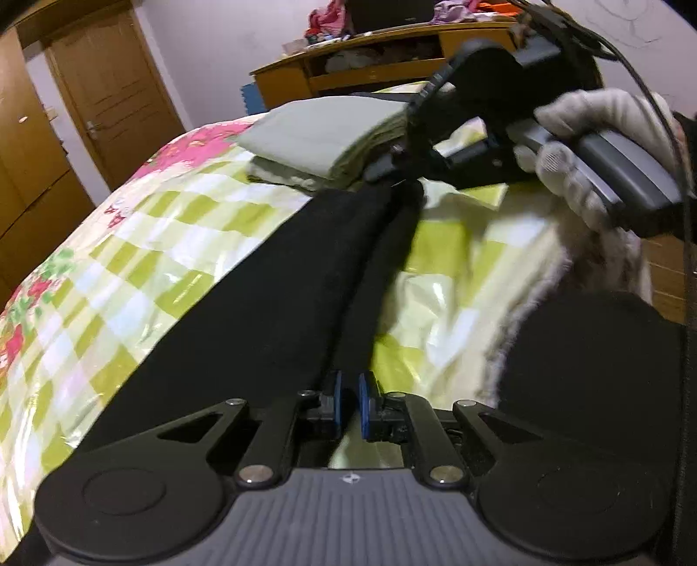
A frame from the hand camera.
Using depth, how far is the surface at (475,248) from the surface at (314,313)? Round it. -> 5 in
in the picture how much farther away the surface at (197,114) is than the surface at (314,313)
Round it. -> 87 in
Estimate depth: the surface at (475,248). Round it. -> 9 in
